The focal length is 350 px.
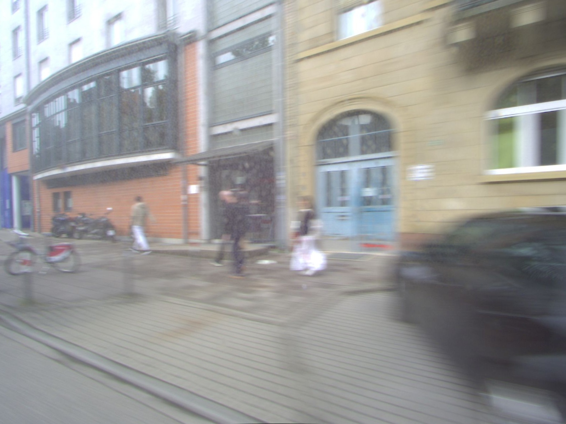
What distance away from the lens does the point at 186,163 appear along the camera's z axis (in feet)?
35.2

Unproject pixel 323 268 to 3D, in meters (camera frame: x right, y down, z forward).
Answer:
(0.77, 1.05, 6.64)

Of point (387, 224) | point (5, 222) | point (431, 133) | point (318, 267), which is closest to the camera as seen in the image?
point (318, 267)

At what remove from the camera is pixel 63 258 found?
785cm

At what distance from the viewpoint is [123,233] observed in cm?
1523

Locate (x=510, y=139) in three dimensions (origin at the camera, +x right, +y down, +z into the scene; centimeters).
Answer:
(472, -144, 733)

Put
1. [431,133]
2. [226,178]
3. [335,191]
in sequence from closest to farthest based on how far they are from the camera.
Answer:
1. [431,133]
2. [335,191]
3. [226,178]

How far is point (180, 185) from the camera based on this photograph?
13051mm

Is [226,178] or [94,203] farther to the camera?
[94,203]

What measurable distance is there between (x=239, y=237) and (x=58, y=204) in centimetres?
1704

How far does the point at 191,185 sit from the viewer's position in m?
12.7

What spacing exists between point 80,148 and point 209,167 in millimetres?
7099

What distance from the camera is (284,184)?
10294 millimetres

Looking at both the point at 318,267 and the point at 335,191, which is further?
the point at 335,191

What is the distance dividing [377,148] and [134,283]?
10.8 metres

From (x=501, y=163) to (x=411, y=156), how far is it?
1.81m

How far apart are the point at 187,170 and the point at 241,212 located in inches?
268

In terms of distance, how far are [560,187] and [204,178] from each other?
32.1 ft

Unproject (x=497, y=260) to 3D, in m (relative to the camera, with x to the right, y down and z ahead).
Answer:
(1.96, 0.43, 3.21)

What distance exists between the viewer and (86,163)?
49.7 feet

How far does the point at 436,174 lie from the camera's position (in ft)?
25.2

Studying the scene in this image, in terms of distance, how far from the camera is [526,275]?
8.29ft
